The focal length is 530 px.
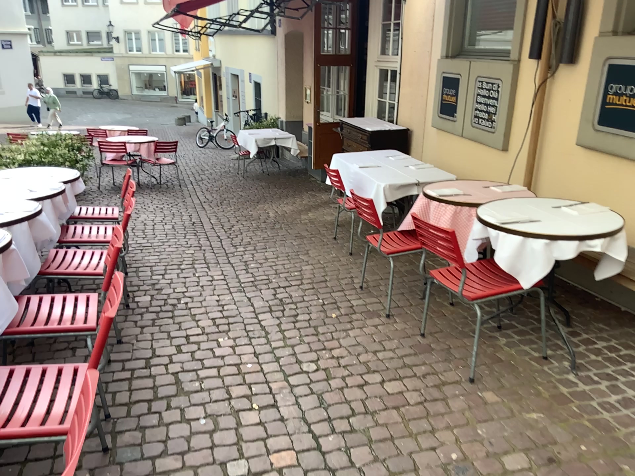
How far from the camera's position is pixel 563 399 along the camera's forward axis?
2.41 meters

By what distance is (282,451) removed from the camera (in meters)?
2.11

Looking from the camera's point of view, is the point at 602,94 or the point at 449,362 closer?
the point at 449,362

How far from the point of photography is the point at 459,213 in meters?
3.00

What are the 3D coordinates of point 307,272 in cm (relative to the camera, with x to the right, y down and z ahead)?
(-4, 27, 421)

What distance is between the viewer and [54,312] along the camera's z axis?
2406 millimetres

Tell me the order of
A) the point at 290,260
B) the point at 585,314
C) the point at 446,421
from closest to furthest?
the point at 446,421
the point at 585,314
the point at 290,260

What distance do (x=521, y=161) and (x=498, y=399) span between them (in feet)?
8.09

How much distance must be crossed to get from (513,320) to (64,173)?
3455 millimetres

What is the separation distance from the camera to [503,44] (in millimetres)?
4301

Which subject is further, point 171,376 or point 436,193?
point 436,193

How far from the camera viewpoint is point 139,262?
173 inches

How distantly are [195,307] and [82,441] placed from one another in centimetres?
260

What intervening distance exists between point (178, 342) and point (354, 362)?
1.02 meters

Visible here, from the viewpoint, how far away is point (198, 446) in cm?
212

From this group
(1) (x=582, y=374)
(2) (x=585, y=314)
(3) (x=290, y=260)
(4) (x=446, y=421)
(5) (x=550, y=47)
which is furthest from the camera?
(3) (x=290, y=260)

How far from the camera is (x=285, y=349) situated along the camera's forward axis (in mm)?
2961

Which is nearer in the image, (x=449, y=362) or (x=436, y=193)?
(x=449, y=362)

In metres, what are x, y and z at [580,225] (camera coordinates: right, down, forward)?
(1.28, -0.06, 2.53)

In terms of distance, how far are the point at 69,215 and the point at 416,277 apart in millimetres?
2673

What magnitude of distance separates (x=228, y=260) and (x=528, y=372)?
2664 millimetres

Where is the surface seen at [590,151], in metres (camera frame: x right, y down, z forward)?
(1.84, -0.58, 3.49)

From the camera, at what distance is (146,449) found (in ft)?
6.90
